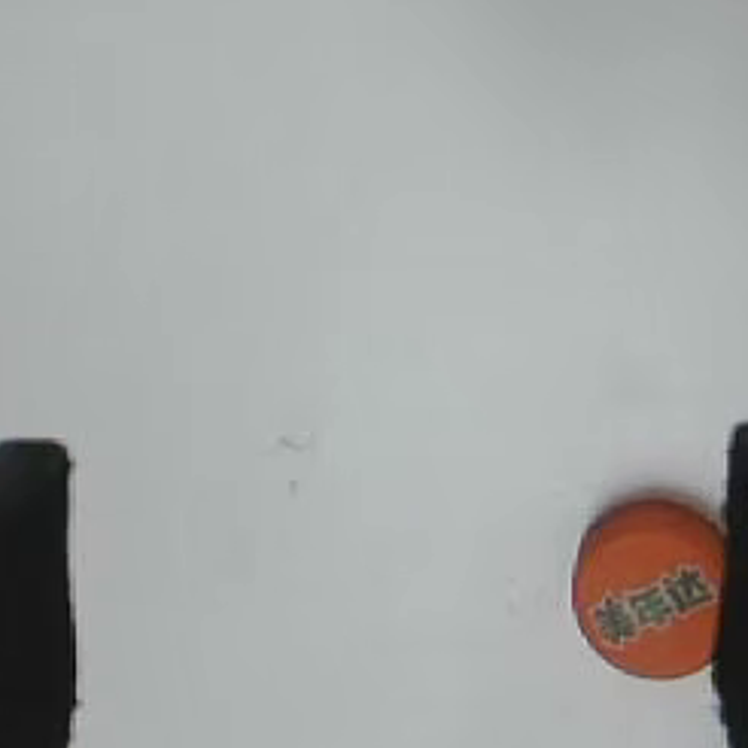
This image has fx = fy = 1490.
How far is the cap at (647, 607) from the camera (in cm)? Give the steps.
Actual span ≈ 3.4 cm
Edges: (647, 494), (647, 679)
Span in the image = 679 − 494 = 185 px
Depth = focal length × actual span / span in the image = 1490 × 3.4 / 185 = 27.4 cm
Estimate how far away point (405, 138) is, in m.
0.272
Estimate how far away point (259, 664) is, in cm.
30.1
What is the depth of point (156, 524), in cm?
30.1
